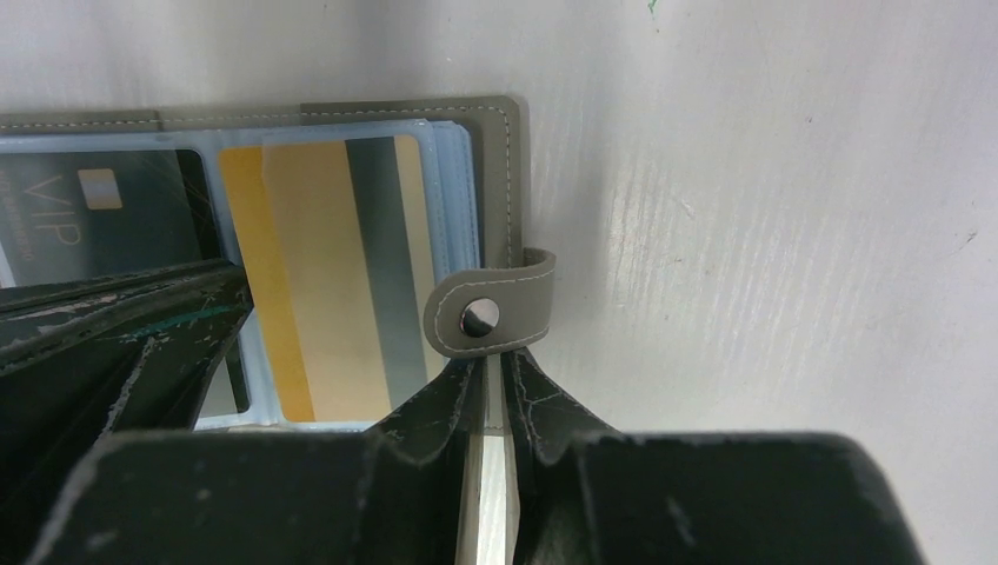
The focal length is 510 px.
Which way is the dark VIP card @ (105, 212) from the fingertips, left or right, and how far, in m? Just the number. Use signs: + is right.
-0.103
how far in front of the tool tip is the dark VIP card @ (105, 212), along the approach
I need it in m. Just the number.
0.018
